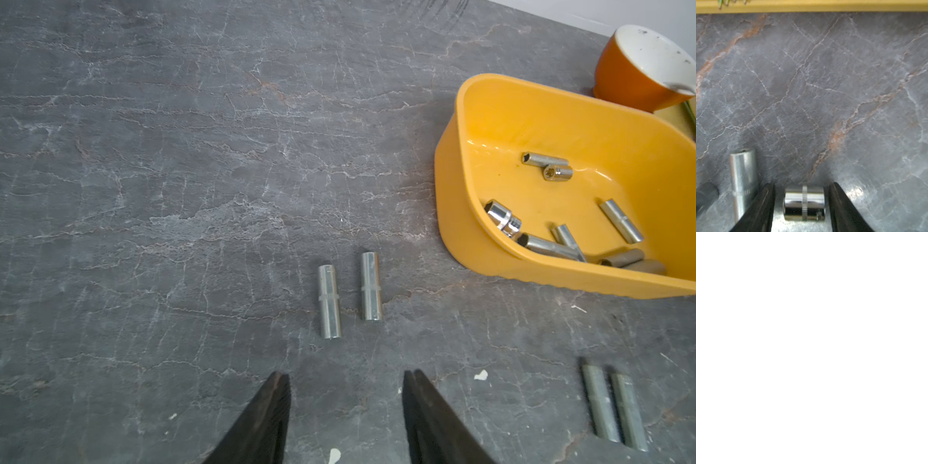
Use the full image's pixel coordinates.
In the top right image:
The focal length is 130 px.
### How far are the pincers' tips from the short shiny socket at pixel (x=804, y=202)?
around 12mm

